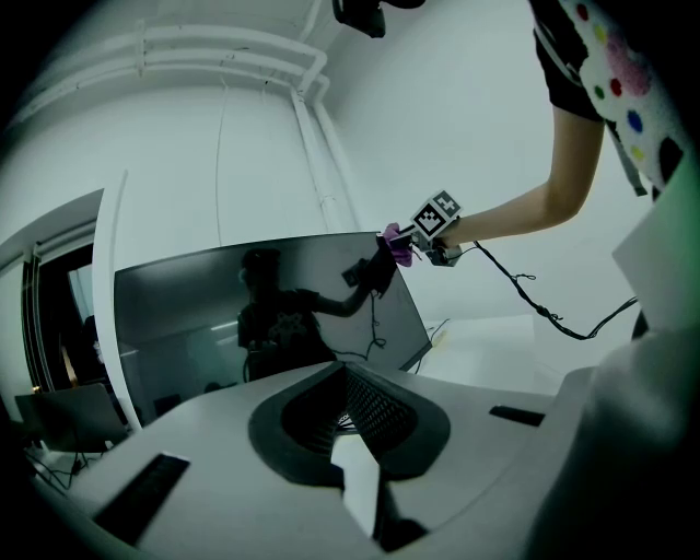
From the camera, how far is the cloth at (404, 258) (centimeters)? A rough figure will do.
47

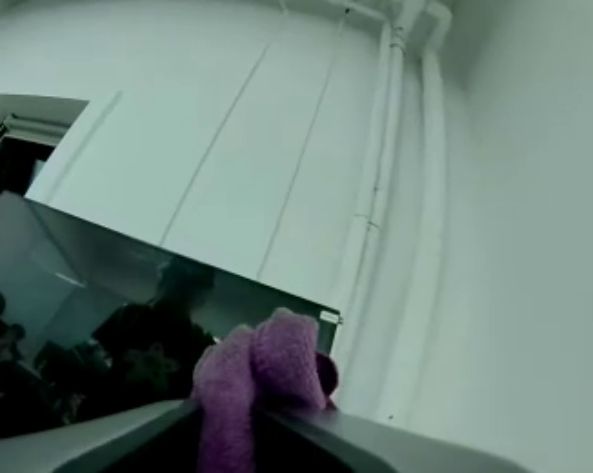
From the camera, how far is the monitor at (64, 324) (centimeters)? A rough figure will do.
26

